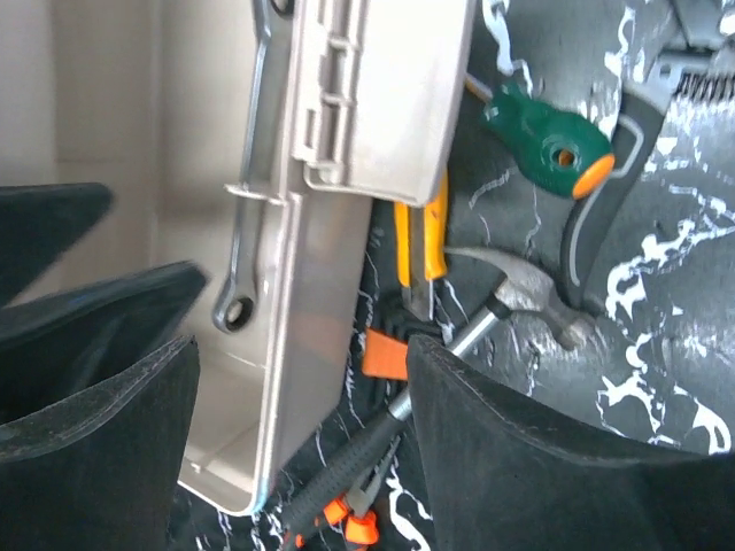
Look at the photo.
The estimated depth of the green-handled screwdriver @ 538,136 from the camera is 0.215 meters.
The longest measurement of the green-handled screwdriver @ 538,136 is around 0.060 meters.
